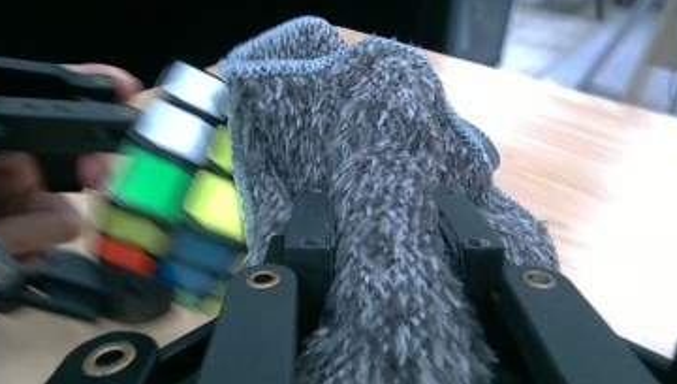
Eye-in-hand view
Camera-wise, the grey cloth at column 378, row 181 or the cube at column 168, row 198, which is closer? -> The grey cloth
Of point column 424, row 117 and point column 478, row 356, which lies nearer to the camera? -> Point column 478, row 356
How far away does point column 288, row 304 sit from the point where this was shot in millimetres? -> Roughly 63 mm
distance from the grey cloth at column 378, row 181 to the cube at column 168, row 198 in millimetres? -> Roughly 89 mm
Of point column 31, row 217 and point column 298, row 238, which has the smaller depth? -> Point column 298, row 238
